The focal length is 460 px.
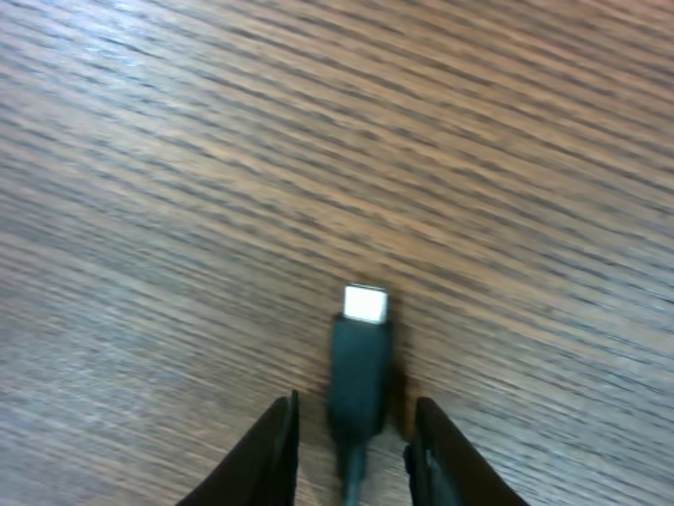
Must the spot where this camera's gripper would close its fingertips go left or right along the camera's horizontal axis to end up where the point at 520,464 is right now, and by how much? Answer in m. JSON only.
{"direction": "right", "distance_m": 0.037}

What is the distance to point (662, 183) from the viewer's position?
0.273ft

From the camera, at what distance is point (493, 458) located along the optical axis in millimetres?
98

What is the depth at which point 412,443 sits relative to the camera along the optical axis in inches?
3.73

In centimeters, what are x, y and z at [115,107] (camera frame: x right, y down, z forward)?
(-4.3, -2.8, 9.0)

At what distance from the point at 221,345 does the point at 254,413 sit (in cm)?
1.7

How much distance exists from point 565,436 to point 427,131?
0.233 feet

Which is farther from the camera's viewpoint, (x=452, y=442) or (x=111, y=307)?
(x=111, y=307)

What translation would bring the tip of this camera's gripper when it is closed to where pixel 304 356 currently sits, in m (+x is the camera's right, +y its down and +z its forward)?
(-0.011, -0.013, 0.002)

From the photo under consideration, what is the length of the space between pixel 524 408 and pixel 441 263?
0.037 m

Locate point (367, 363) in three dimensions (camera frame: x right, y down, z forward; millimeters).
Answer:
(6, 22, 91)

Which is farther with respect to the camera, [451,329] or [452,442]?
[451,329]

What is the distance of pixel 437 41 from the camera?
0.082m

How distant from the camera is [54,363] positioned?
103 millimetres

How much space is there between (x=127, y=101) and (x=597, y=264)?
0.098m

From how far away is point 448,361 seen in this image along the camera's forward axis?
95 millimetres

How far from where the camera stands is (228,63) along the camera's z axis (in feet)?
0.283

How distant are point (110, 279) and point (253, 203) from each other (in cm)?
3.5

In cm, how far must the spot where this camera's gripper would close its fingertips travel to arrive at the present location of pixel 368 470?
1.6

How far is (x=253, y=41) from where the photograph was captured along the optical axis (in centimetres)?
8.5

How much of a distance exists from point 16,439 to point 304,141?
96 millimetres

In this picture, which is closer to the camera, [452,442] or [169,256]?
[452,442]

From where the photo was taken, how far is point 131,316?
0.099 metres

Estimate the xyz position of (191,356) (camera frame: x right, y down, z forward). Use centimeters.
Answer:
(-3.1, 2.2, 9.9)
